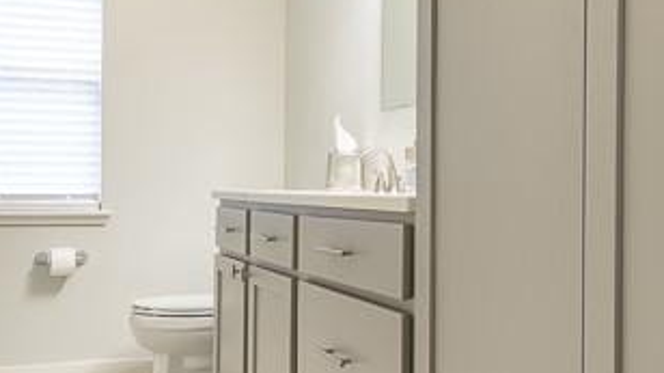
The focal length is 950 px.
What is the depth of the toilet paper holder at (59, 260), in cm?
377.7
